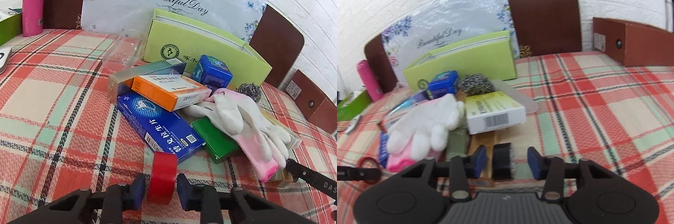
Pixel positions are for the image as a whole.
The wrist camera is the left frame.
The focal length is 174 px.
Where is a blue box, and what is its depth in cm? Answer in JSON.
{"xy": [160, 126], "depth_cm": 19.6}
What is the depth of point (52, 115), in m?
0.180
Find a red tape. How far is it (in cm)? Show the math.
Location: (162, 177)
Opposite edges: (150, 176), (175, 180)
Apparent size = √((175 - 150)² + (180 - 176)²) = 25 px
Actual size ≈ 1.9 cm
Distance = focal length · actual size / apparent size = 174 · 1.9 / 25 = 13.2 cm
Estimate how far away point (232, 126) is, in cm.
17.4
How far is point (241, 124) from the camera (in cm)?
17.6
